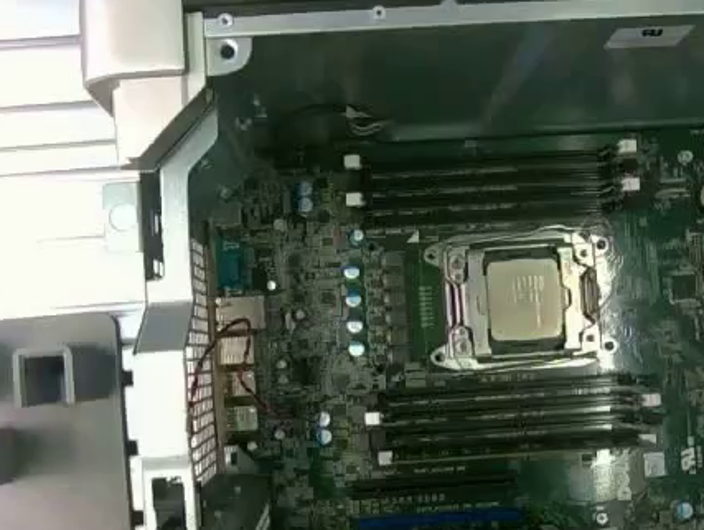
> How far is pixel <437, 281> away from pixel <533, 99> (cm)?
~10.4 centimetres
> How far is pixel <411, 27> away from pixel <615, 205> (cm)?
~19.6 centimetres
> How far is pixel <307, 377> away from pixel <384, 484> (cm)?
~7.1 centimetres
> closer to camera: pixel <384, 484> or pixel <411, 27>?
Pixel <411, 27>
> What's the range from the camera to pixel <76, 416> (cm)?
~36.0 centimetres
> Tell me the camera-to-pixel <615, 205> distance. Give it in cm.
~36.3 centimetres
